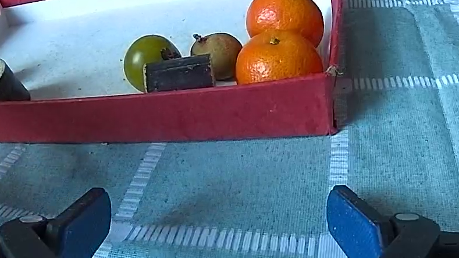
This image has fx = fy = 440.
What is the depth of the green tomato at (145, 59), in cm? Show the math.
True size ≈ 3.2 cm
Endpoints: (127, 78), (167, 39)
Size in pixels = sqrt((167 - 127)^2 + (78 - 39)^2) = 56 px
Distance = focal length * true size / size in pixels = 440 * 3.2 / 56 = 25.1 cm
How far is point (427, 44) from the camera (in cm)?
24.9
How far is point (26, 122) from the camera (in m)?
0.22
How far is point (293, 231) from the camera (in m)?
0.16
